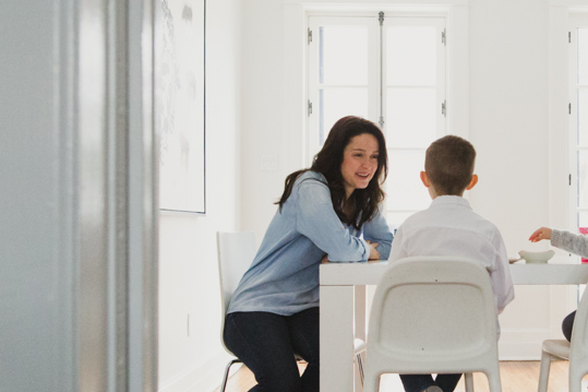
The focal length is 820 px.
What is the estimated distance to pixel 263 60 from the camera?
17.1 feet

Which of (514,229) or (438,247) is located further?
(514,229)

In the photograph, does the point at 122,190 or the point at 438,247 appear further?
the point at 438,247

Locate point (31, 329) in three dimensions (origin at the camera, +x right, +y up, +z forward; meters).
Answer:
(-0.25, -0.13, 0.85)

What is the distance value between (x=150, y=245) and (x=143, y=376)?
15 cm

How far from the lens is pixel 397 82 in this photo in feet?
17.0

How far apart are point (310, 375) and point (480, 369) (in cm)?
68

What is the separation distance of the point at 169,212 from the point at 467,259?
1938 mm

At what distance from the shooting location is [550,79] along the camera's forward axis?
16.3 ft

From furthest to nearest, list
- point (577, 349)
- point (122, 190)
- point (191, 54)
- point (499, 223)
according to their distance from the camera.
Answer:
point (499, 223), point (191, 54), point (577, 349), point (122, 190)

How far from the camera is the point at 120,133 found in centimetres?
94

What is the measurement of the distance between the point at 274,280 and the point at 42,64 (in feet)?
5.45

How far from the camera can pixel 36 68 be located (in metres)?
0.86

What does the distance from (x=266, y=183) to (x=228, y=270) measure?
2.46 meters

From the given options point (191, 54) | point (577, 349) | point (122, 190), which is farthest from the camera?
point (191, 54)

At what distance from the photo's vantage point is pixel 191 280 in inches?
159

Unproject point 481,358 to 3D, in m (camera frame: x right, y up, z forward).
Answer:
(0.44, -0.38, 1.86)

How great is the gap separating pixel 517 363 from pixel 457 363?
3177 millimetres

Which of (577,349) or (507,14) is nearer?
(577,349)

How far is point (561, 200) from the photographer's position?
4.91m

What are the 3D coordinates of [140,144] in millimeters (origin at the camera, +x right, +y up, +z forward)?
(-165, 56, 949)

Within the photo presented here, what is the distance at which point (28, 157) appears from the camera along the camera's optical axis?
857mm

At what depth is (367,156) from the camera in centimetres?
256
